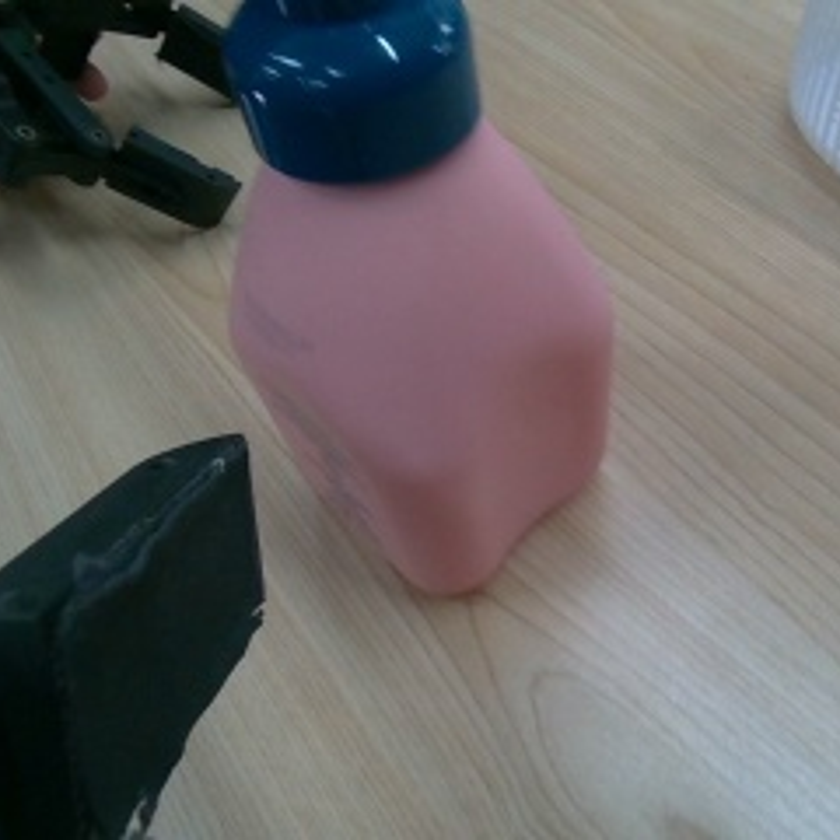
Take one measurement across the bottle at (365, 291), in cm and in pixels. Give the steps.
Physical size ≈ 6.6 cm
Edges: (239, 358), (549, 196)
Apparent size = sqrt((549 - 239)^2 + (358 - 196)^2) = 350 px
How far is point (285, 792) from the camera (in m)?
0.17
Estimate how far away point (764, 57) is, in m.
0.34
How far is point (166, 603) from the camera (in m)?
0.07
